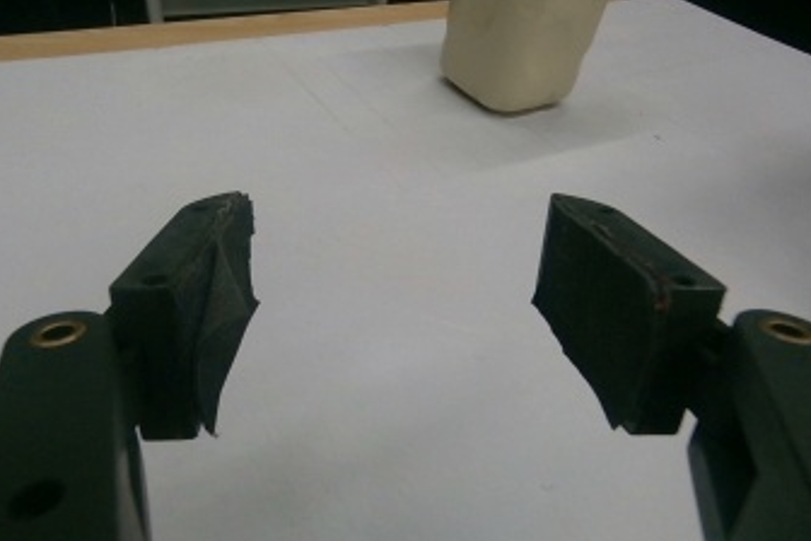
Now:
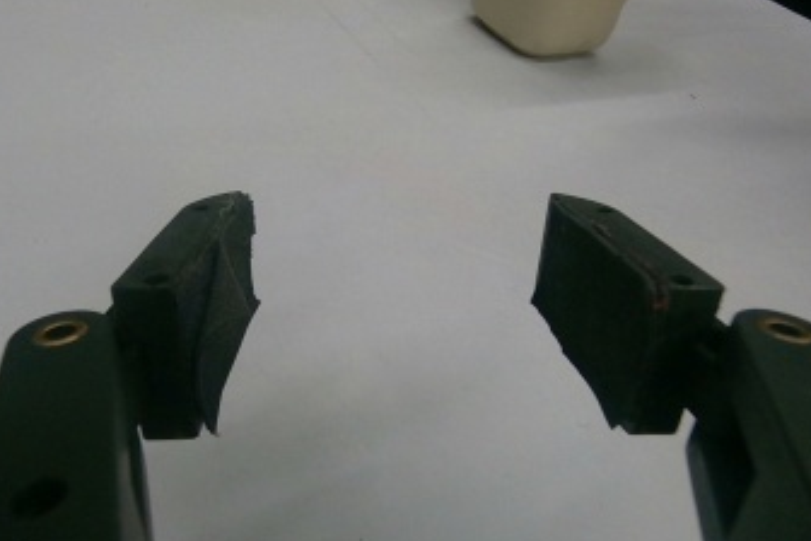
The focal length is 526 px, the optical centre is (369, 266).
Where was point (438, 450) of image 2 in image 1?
[416, 524]
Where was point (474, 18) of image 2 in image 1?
[444, 79]
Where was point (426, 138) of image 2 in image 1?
[401, 210]
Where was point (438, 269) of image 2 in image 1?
[414, 343]
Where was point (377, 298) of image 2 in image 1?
[358, 378]
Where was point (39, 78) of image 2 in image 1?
[44, 186]
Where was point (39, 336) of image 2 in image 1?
on the gripper
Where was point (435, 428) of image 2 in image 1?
[414, 503]
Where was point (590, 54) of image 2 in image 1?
[556, 106]
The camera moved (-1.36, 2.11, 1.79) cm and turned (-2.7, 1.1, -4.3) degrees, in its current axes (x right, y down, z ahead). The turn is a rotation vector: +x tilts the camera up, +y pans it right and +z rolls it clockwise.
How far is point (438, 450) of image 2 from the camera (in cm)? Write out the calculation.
Same point in image 1: (416, 524)
Lens distortion: small
Without the rotation = (416, 524) rotated by (2.7, -1.1, 4.3) degrees = (387, 496)
Shift in x = 387 - 438 = -51 px
Pixels from centre = 387 - 369 = 18 px
Depth = (focal length * move right - pixels from centre * move ahead) / shift = (526 * (-1.36) - 18 * 1.79) / (-51) = (-715.36 - 32.22) / (-51) = -747.58 / (-51) = 14.7 cm
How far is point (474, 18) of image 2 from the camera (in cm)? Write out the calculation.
Same point in image 1: (444, 79)
Lens distortion: small
Without the rotation = (444, 79) rotated by (2.7, -1.1, 4.3) degrees = (450, 57)
Shift in y = 57 - 18 = 39 px
Pixels from centre = 57 - 266 = -209 px
Depth = (focal length * move down - pixels from centre * move ahead) / shift = (526 * 2.11 - (-209) * 1.79) / 39 = (1109.86 - (-374.11)) / 39 = 1483.97 / 39 = 38.1 cm
